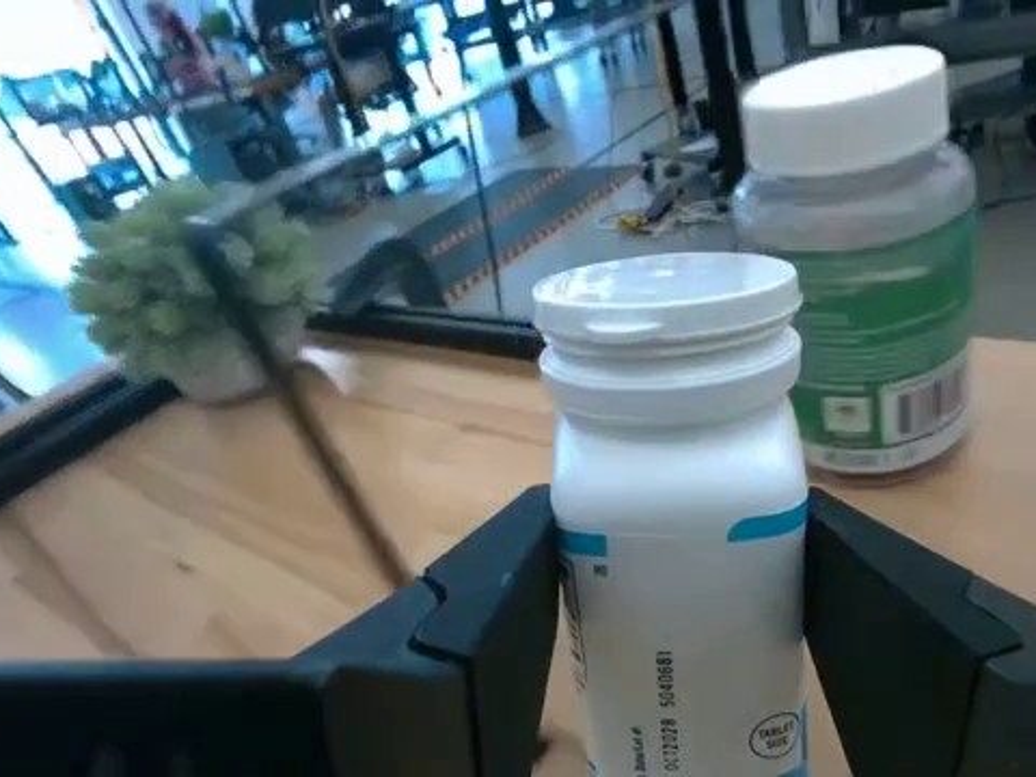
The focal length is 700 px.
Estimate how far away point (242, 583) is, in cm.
32.7
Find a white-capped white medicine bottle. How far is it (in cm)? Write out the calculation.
Location: (674, 538)
Edge pixels: (558, 520), (806, 512)
Size in the image = √((806 - 558)² + (520 - 512)²) = 248 px
Physical size ≈ 3.3 cm
Distance = focal length · physical size / size in the image = 700 · 3.3 / 248 = 9.3 cm
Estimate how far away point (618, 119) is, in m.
4.183
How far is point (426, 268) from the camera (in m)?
0.586
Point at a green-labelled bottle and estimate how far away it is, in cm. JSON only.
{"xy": [868, 281], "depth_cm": 17.6}
